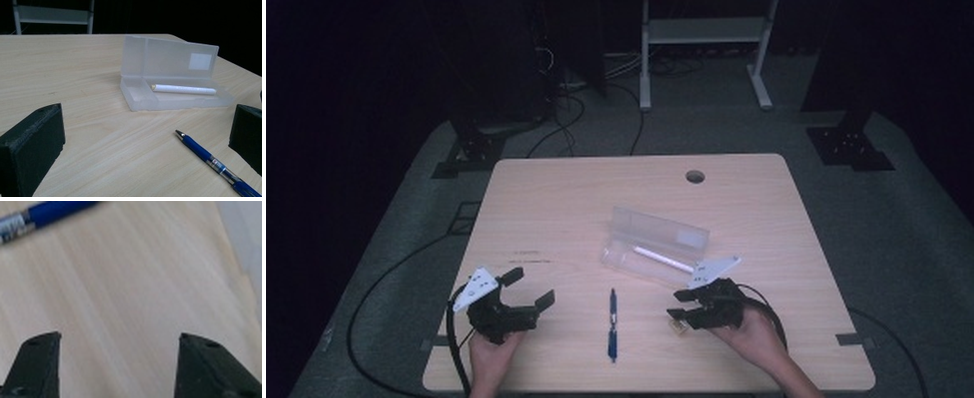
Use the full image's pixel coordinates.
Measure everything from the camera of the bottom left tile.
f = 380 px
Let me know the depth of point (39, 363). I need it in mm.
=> 83 millimetres
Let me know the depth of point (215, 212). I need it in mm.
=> 220 millimetres
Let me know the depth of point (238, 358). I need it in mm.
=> 175 millimetres
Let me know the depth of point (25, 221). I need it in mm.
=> 199 millimetres
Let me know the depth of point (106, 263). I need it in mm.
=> 198 millimetres
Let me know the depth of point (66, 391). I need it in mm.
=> 161 millimetres
